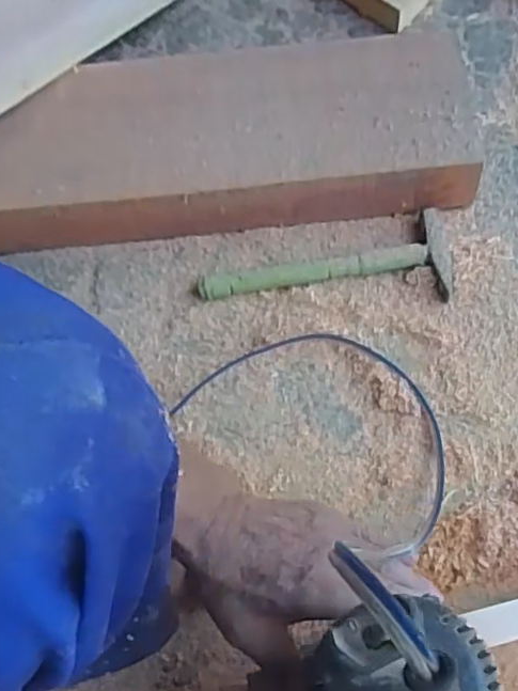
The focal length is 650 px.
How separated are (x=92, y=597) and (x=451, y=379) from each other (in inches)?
17.36

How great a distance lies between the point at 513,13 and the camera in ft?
2.592

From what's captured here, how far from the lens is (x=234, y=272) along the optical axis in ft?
2.163

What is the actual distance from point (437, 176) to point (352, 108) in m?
0.101

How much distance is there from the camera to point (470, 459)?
0.550 metres

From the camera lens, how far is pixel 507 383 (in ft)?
1.906

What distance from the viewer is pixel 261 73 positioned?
0.699 m

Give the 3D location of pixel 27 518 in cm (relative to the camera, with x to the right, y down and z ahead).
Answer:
(-6.0, 4.8, 17.9)

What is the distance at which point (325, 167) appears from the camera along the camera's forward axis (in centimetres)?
63.9

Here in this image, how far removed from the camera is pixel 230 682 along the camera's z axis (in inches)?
19.43

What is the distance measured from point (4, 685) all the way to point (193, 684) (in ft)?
1.077

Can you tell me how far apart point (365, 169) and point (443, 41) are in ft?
0.529

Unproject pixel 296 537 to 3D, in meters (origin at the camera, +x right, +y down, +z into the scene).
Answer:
(0.023, 0.117, 0.373)

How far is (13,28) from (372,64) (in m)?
0.311

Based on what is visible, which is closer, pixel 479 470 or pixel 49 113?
pixel 479 470

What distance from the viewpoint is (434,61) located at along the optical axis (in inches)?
26.49

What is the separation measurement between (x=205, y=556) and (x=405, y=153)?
429mm

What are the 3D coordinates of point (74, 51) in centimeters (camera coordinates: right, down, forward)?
(-16.0, -25.6, 72.3)

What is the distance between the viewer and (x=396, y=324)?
624 mm
